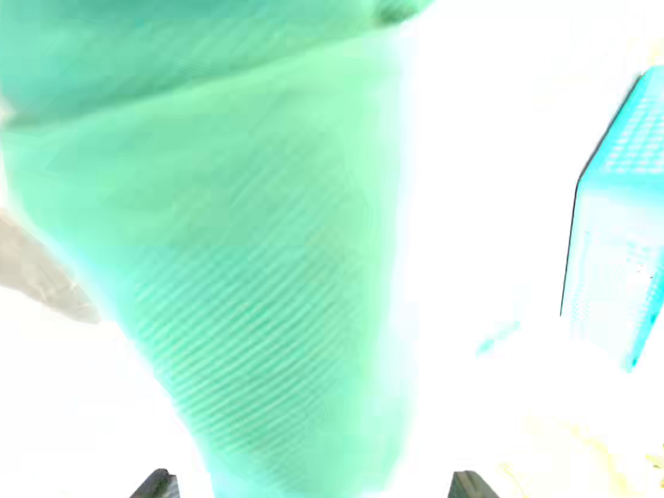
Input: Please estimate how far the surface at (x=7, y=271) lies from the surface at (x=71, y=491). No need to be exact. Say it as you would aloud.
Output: three inches
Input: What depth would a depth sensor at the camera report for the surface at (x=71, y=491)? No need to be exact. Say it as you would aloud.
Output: four inches
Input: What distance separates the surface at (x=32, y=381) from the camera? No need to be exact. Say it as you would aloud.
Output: four inches
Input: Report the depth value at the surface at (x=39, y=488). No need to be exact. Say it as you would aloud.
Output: four inches
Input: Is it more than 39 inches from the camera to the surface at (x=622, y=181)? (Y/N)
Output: N
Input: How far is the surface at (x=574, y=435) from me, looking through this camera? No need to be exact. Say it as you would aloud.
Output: twenty-nine inches
